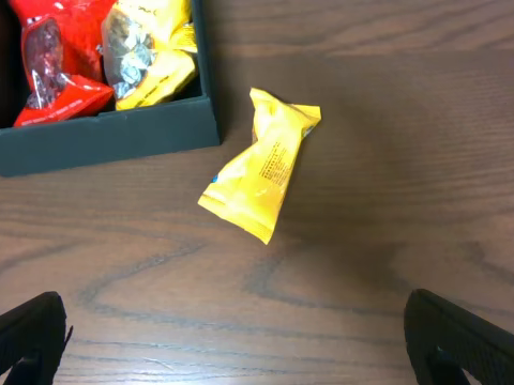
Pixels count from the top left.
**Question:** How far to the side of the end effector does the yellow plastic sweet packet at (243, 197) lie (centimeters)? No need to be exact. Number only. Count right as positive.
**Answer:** 1

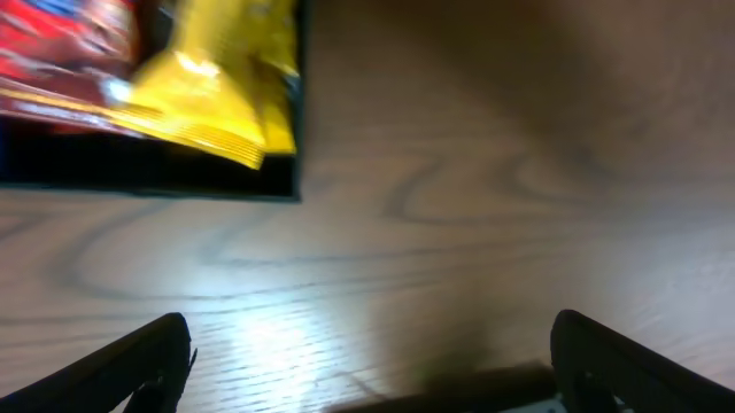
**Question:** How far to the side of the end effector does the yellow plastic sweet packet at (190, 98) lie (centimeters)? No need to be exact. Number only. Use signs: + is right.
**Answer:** -8

